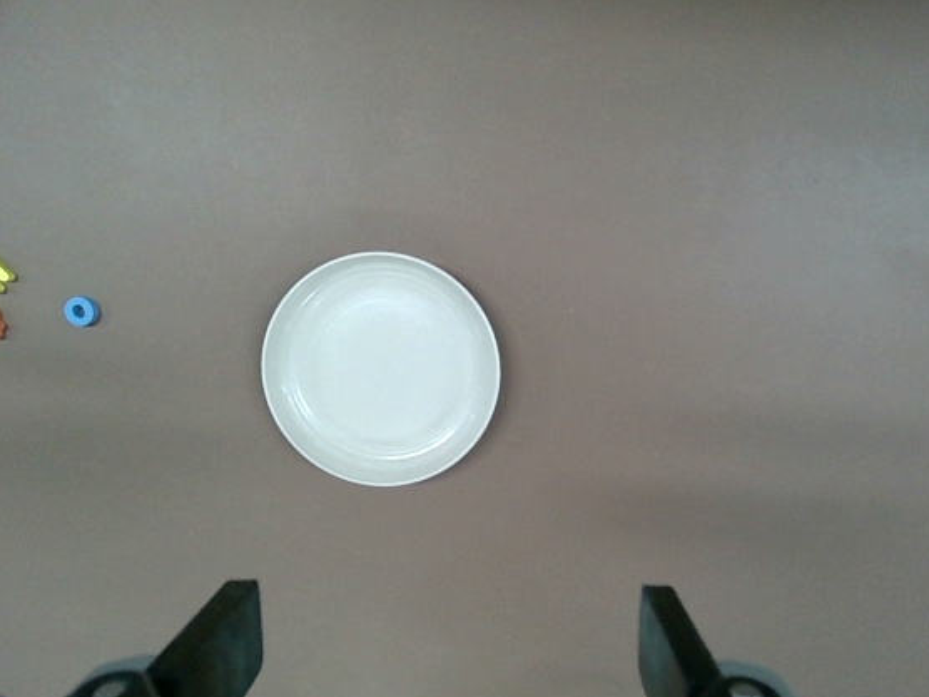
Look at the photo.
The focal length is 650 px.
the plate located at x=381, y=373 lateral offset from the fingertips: Left: 8.6 cm
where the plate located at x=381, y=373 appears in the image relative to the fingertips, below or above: Above
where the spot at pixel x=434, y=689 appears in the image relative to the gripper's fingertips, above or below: Below
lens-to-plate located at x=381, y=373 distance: 55.5 cm
